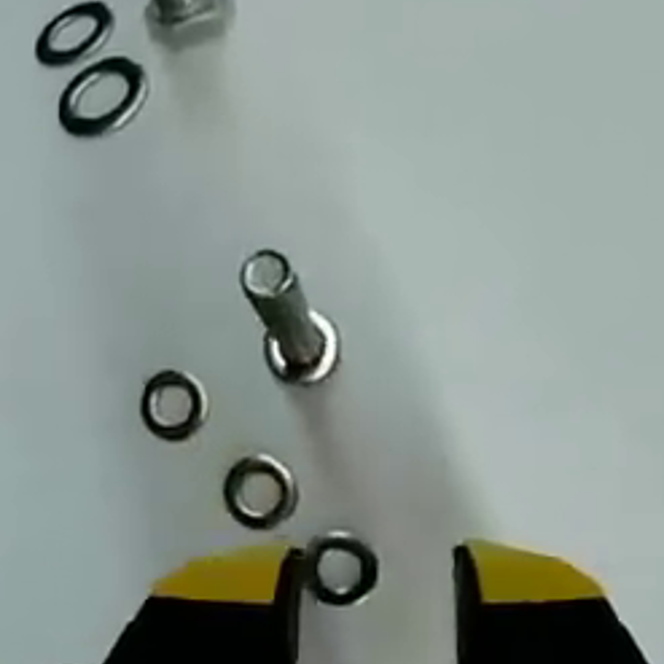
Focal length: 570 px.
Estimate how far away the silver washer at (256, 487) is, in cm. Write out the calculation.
Physical size ≈ 2.0 cm
Opposite edges: (238, 460), (280, 523)
Apparent size = √((280 − 238)² + (523 − 460)²) = 76 px
Distance = focal length × physical size ÷ apparent size = 570 × 2.0 ÷ 76 = 15.0 cm
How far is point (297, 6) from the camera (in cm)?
19.5
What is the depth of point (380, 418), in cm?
14.6
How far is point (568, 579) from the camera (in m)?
0.09
